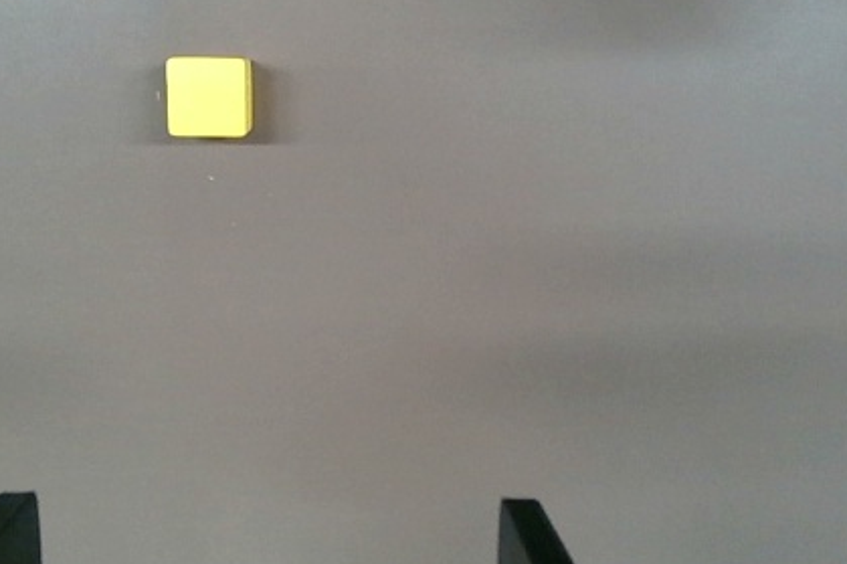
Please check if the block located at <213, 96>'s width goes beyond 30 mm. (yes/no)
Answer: yes
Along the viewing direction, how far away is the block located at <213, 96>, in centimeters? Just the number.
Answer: 49.7
